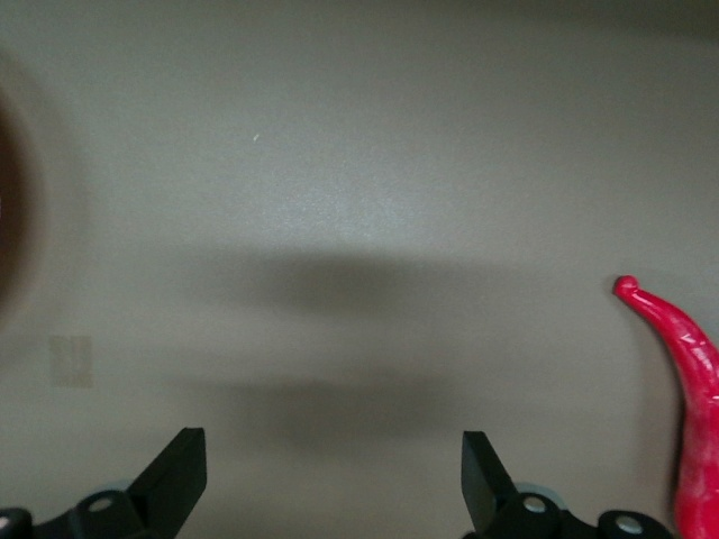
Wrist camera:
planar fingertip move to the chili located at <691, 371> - 19 centimetres right, 0 centimetres up
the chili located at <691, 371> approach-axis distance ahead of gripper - 7 centimetres
